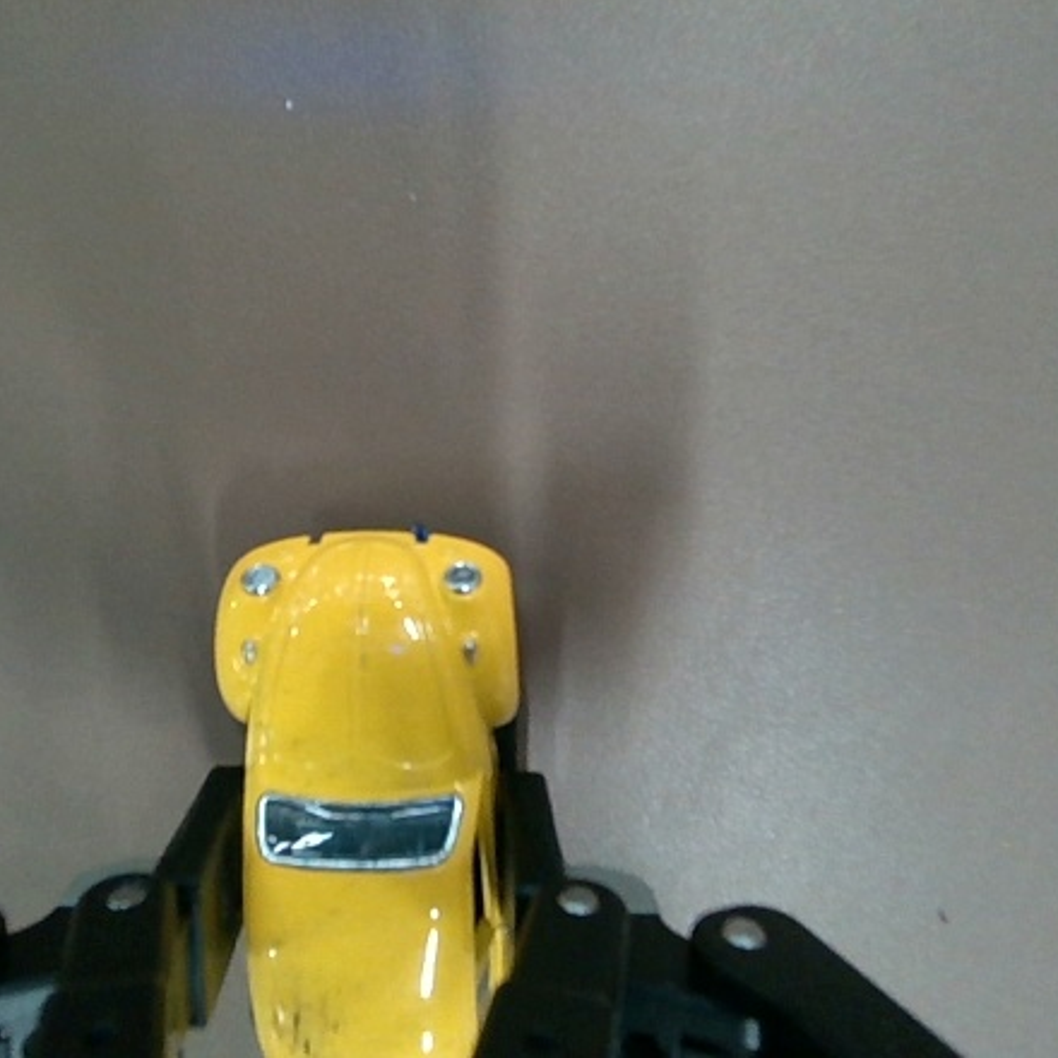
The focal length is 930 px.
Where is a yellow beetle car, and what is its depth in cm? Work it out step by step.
Pixel: (366, 648)
Edge pixels: (245, 798), (493, 791)
Size in the image = √((493 - 245)² + (798 - 791)²) = 248 px
Actual size ≈ 3.6 cm
Distance from the camera = focal length · actual size / size in the image = 930 · 3.6 / 248 = 13.5 cm
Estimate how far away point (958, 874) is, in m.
0.16
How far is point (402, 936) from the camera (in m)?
0.13
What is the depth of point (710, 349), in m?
0.14
